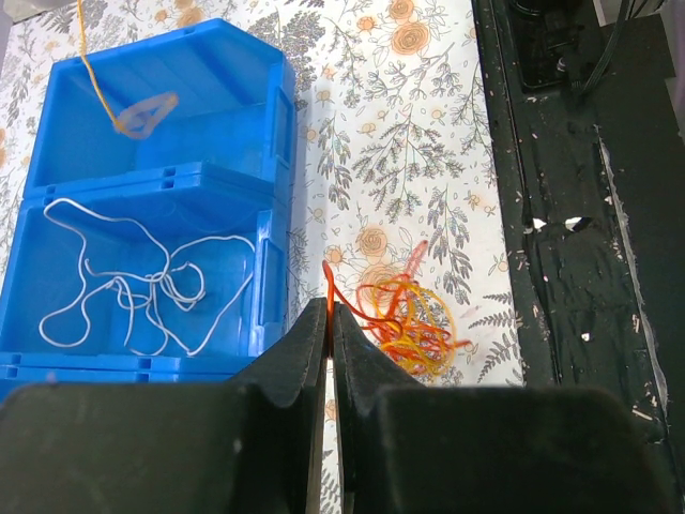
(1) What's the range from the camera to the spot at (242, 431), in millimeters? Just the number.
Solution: 41
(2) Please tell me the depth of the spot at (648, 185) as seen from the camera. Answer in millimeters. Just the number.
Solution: 328
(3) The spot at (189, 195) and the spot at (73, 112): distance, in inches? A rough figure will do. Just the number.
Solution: 8
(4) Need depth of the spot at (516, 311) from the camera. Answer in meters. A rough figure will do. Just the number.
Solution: 0.34
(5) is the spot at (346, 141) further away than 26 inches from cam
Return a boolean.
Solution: False
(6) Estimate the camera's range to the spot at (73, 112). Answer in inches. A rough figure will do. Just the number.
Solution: 17
